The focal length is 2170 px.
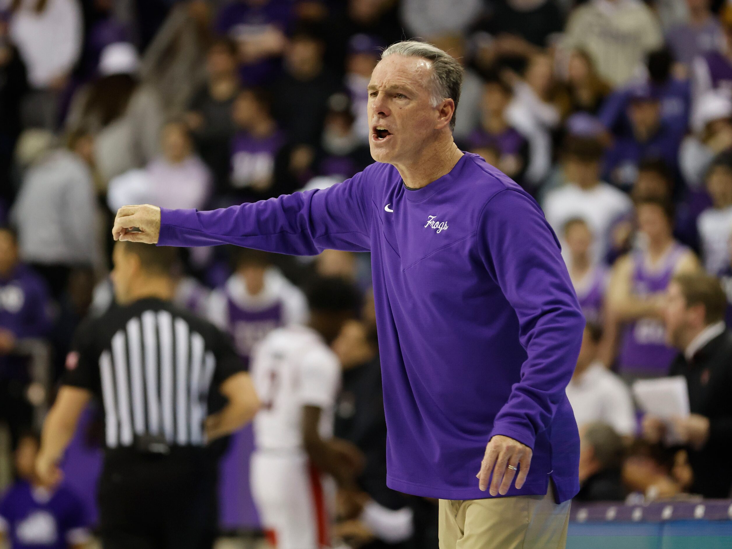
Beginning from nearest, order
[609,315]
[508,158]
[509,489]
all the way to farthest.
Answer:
[509,489], [609,315], [508,158]

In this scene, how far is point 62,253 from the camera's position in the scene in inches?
878

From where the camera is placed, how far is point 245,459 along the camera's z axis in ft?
56.6

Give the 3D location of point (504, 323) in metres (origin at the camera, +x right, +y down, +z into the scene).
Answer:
(0.39, 0.14, 6.21)

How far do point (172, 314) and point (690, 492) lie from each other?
9.43 ft

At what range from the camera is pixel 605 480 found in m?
12.9

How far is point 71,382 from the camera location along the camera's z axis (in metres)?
10.7

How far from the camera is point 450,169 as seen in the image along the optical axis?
665 cm

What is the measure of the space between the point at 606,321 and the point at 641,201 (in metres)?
1.05

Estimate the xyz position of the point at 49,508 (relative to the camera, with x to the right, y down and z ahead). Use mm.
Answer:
(-2346, 1734, 16118)

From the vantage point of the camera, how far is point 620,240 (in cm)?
1866

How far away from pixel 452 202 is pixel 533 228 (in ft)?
1.37

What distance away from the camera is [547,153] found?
2168cm

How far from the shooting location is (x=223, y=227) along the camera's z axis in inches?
284

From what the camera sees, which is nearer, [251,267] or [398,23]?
[251,267]

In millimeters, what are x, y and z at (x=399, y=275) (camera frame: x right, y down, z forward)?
(103, 3, 6605)

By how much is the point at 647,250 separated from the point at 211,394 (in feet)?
21.1

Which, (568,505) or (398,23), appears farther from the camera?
(398,23)

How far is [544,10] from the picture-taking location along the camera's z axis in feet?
79.9

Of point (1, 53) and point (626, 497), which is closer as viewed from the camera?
point (626, 497)

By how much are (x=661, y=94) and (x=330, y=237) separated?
1430 centimetres

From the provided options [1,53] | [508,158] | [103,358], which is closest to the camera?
[103,358]

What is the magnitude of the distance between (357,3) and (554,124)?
13.6ft
